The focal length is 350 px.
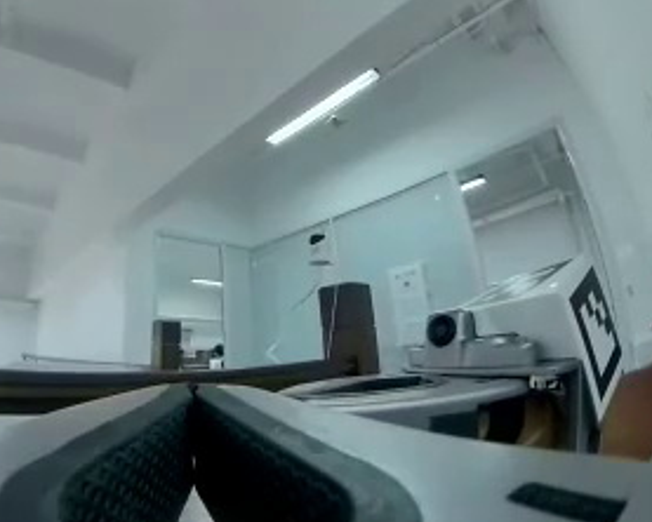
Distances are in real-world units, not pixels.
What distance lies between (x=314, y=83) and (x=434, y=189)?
2.454m

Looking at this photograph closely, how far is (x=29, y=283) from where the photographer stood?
5640mm

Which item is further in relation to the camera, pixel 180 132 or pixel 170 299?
pixel 170 299

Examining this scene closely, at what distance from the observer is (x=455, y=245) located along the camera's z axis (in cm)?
374.8

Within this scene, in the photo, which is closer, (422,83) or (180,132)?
(180,132)

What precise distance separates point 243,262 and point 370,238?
6.769 feet

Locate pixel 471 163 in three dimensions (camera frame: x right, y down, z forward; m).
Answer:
(1.527, -0.949, 3.713)

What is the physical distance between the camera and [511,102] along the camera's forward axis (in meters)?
3.540

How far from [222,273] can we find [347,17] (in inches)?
162.12

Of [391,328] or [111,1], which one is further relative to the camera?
[391,328]

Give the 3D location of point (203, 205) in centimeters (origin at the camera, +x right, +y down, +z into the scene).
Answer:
(-176.1, -81.0, 498.7)

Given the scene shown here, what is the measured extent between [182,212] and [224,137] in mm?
2983

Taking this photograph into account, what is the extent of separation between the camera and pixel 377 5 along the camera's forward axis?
1.466 meters

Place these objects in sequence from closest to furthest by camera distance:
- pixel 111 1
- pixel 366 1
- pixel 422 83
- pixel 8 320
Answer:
pixel 366 1 < pixel 111 1 < pixel 422 83 < pixel 8 320

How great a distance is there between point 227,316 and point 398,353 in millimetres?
2425

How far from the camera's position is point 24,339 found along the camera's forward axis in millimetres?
5480

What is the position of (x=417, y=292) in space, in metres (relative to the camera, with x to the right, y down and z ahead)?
(0.956, 0.331, 3.912)

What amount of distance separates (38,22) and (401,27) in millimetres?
3455

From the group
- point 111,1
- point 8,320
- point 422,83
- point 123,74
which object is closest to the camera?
point 111,1

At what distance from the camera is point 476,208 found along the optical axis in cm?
611.7

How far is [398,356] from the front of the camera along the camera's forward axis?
3.926m

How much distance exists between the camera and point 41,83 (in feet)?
9.644

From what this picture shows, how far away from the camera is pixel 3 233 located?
16.987 ft
